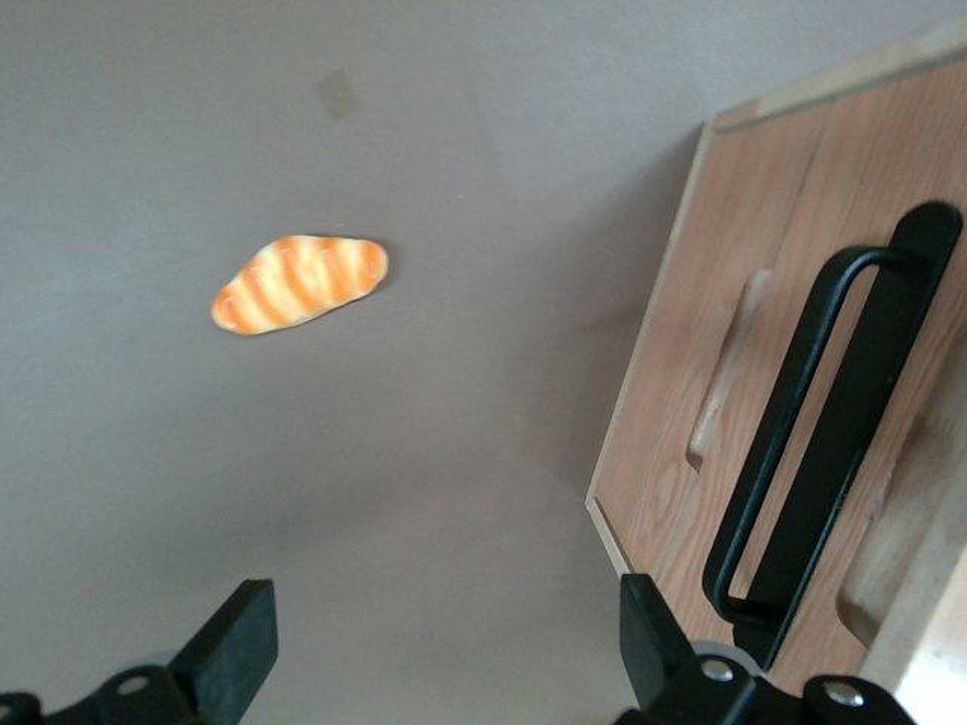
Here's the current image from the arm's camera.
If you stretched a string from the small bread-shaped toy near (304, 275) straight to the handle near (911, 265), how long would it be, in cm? 36.4 cm
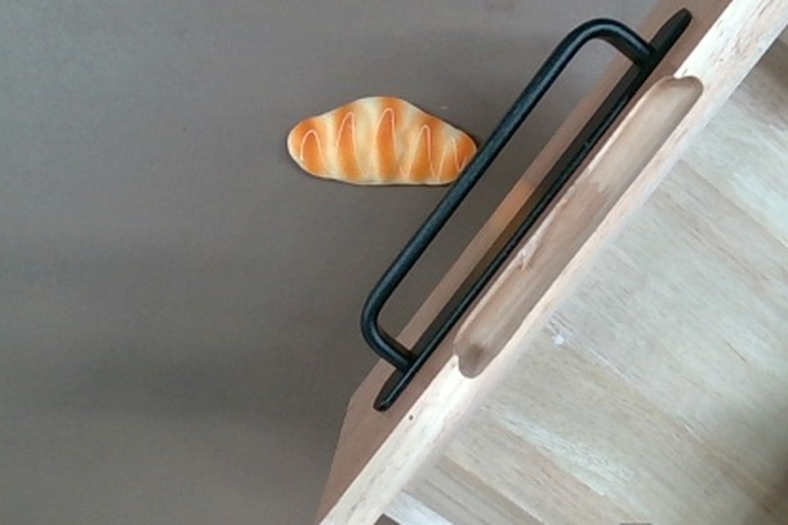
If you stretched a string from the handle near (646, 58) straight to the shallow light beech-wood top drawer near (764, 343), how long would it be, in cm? 16.9 cm
